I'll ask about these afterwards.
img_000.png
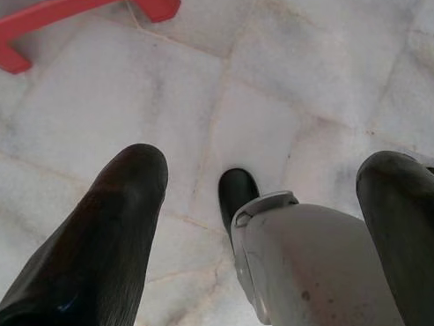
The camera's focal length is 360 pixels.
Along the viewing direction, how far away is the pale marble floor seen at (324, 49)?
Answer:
621 mm
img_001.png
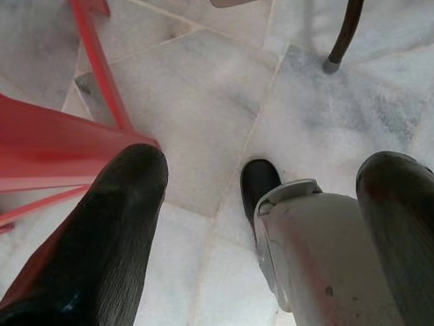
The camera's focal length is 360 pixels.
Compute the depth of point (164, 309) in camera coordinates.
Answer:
641 mm
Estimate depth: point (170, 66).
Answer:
632 mm
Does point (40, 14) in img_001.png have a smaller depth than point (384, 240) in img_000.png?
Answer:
no
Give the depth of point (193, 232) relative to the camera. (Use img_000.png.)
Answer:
629 mm
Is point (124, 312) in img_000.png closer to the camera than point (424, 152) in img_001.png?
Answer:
yes
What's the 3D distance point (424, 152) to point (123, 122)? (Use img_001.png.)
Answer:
523 mm
